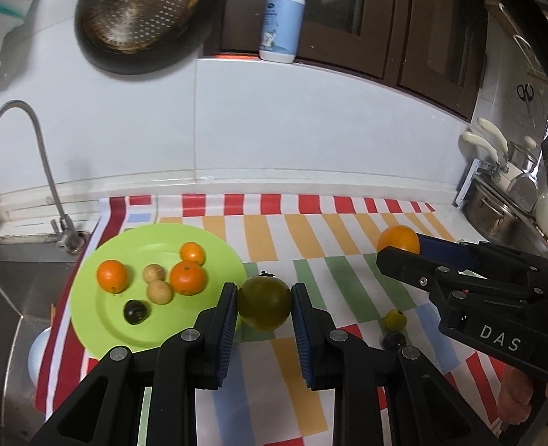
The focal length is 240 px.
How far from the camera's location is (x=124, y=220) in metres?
0.35

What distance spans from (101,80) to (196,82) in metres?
0.15

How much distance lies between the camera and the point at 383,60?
1.271 feet

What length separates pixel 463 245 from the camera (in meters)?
0.13

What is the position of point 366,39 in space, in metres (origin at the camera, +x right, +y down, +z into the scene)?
(0.191, -0.369, 0.356)

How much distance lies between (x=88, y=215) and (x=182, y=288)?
274mm

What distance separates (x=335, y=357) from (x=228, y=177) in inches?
14.89

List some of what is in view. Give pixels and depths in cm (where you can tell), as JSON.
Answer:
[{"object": "pan", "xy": [141, 20]}, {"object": "small yellow-green fruit", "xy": [395, 318], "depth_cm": 24.5}, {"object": "green plate", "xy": [109, 335], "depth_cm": 18.7}, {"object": "cloth", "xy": [306, 245], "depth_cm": 36.5}, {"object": "dark plum", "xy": [135, 311], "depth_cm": 20.6}, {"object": "dark green round fruit", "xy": [264, 303], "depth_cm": 10.5}]

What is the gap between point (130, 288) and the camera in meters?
0.25

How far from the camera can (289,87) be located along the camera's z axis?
0.34m

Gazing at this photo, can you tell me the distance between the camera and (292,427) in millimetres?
158

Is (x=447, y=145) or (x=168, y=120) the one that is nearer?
(x=168, y=120)

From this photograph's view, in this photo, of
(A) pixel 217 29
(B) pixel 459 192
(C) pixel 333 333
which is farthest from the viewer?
(B) pixel 459 192

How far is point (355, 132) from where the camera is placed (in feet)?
1.36

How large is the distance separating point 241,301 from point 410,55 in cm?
59.4

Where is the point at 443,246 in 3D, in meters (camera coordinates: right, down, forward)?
(0.124, 0.016, 0.144)

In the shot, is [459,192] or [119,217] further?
[459,192]

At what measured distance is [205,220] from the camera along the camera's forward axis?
0.38 metres
